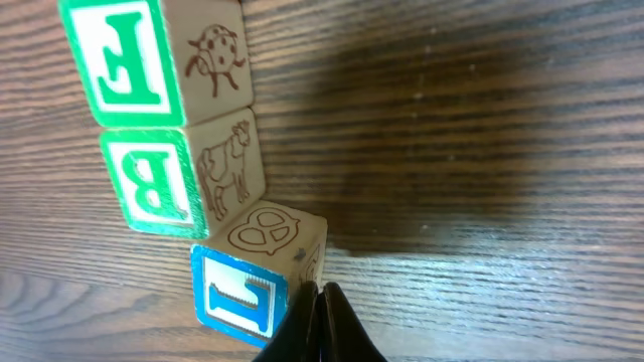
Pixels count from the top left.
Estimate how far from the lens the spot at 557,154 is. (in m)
0.076 meters
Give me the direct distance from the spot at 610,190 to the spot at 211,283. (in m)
0.102 meters
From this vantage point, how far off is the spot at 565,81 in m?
0.071 meters
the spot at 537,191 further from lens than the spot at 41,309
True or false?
false
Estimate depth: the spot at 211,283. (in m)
0.091 meters
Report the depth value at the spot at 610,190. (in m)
0.075 meters
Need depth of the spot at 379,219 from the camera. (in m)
0.099 meters
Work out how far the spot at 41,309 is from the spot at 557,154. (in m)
0.283 meters
